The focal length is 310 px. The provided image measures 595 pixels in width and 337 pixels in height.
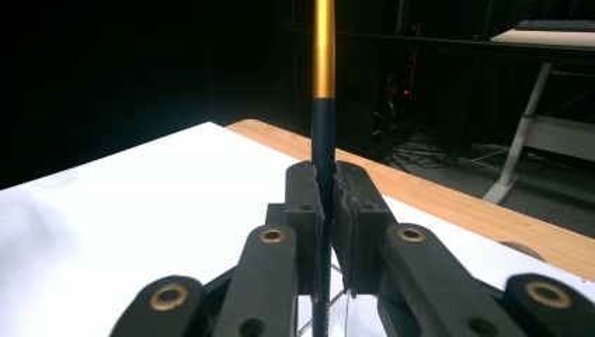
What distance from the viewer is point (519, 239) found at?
33.2cm

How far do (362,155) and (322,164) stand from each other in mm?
1612

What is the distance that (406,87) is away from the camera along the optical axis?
6.221ft

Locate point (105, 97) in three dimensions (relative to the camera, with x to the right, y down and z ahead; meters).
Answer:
(-0.607, -0.225, 0.963)

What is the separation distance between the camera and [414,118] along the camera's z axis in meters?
1.97

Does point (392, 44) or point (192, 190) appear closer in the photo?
point (192, 190)

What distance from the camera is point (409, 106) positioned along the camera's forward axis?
193.7 cm

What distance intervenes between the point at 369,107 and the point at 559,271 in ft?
4.34

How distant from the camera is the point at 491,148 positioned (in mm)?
1819

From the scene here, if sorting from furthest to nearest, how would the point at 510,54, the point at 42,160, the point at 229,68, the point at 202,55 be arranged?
the point at 229,68
the point at 202,55
the point at 42,160
the point at 510,54

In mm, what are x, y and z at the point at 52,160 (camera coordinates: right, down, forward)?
(-733, -23, 907)

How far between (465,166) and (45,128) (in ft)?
6.15

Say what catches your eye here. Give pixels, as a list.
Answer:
- stick (323, 63)

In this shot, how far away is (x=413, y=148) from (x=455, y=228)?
66.69 inches

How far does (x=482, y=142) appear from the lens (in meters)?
1.85

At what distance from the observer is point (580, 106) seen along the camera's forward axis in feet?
4.43

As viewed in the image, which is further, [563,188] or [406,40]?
[563,188]

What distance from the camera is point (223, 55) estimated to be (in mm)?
1240
